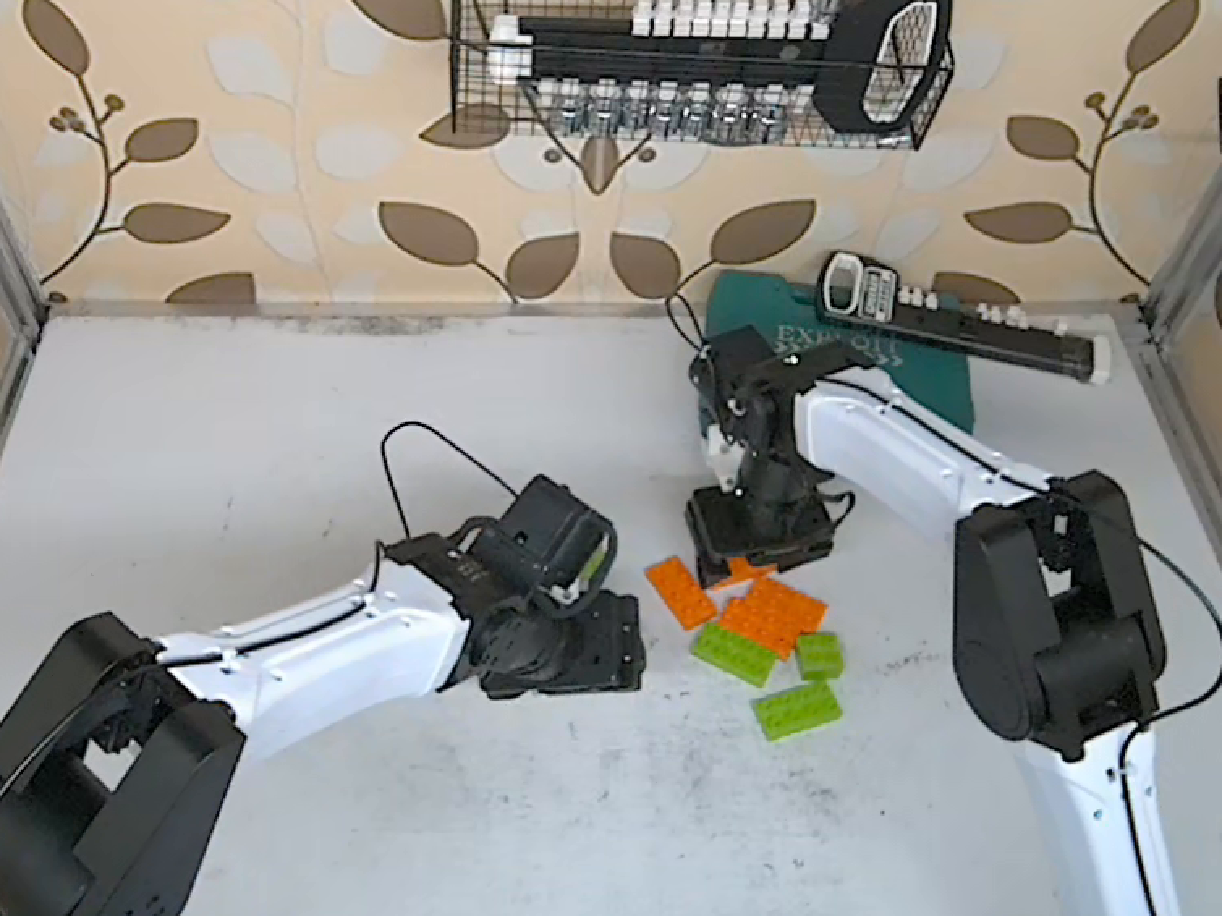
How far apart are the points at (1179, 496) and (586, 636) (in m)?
0.623
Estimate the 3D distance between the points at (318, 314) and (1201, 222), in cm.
88.1
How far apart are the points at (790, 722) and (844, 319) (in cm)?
39.5
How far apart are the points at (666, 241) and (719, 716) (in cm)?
48.8
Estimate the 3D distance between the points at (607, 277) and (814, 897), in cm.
63.4
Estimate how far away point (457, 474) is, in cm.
83.4
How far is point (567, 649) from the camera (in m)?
0.793
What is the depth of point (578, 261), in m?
1.218
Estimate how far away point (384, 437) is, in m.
0.798
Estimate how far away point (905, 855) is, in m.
0.889
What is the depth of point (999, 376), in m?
1.118
